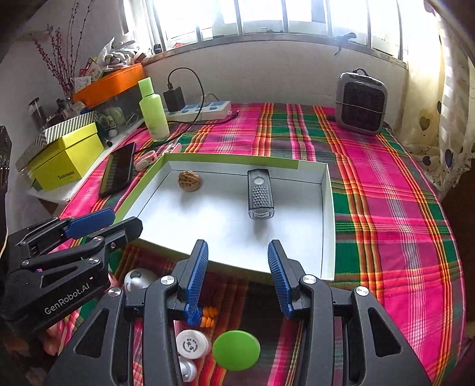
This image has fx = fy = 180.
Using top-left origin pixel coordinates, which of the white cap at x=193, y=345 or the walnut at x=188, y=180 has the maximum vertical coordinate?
the white cap

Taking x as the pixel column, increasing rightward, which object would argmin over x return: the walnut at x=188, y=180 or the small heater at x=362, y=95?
the walnut

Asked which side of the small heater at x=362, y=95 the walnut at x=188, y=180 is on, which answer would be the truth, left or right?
left

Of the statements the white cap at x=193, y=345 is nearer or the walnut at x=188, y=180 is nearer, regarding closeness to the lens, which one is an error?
the walnut is nearer

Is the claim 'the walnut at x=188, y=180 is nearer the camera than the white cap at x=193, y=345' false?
yes

